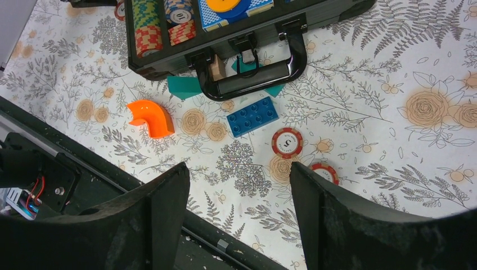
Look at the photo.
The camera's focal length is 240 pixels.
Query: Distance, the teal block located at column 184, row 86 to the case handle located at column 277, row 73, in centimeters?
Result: It's about 13.6cm.
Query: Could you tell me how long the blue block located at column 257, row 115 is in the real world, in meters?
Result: Approximately 0.062m.
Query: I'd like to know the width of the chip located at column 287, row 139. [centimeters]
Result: About 3.9cm.
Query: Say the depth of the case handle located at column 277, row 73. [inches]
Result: Looks like 11.3in.
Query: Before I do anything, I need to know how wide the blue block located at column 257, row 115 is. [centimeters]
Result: 3.3cm, roughly.
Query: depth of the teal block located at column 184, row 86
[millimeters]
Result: Depth: 345mm.
